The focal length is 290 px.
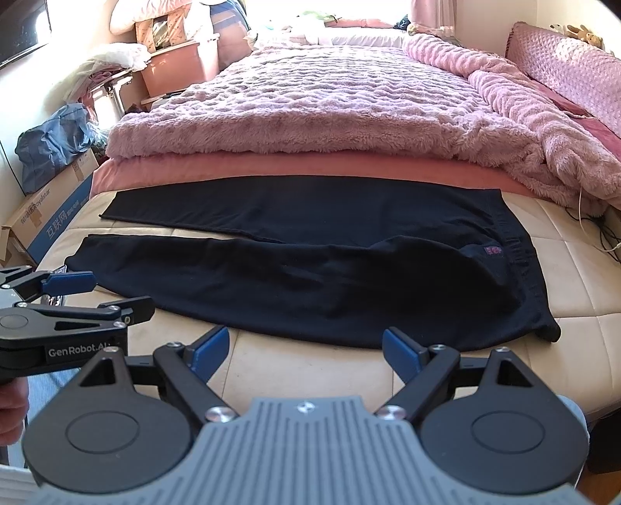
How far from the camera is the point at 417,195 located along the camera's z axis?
1.672 feet

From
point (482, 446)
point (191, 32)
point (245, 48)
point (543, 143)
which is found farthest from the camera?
point (245, 48)

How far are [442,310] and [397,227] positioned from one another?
0.163 m

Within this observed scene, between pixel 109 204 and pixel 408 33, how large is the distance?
2.304m

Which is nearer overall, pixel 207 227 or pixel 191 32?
pixel 207 227

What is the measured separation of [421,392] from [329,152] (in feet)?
2.033

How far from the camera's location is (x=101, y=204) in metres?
0.623

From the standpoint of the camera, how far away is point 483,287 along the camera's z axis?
1.133ft

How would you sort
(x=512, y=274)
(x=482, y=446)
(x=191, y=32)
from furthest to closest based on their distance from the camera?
(x=191, y=32) → (x=512, y=274) → (x=482, y=446)

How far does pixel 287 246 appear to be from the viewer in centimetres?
42.2

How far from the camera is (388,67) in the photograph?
3.894 feet

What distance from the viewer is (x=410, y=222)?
459mm

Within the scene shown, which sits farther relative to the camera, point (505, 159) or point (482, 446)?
point (505, 159)

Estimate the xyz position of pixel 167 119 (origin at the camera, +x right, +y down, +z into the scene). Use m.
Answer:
(-0.380, -0.378, 0.646)

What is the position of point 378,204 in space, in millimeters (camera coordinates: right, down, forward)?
(122, -97, 496)

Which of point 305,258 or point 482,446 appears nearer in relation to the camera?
point 482,446

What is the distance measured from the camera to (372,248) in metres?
0.391

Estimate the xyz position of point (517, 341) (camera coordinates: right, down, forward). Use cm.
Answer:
(28.1, 11.0, 30.5)

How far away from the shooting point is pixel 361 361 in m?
0.319

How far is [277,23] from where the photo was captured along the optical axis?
1803mm

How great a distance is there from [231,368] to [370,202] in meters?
0.357

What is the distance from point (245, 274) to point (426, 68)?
1525 millimetres

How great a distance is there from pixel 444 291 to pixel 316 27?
2.341 m
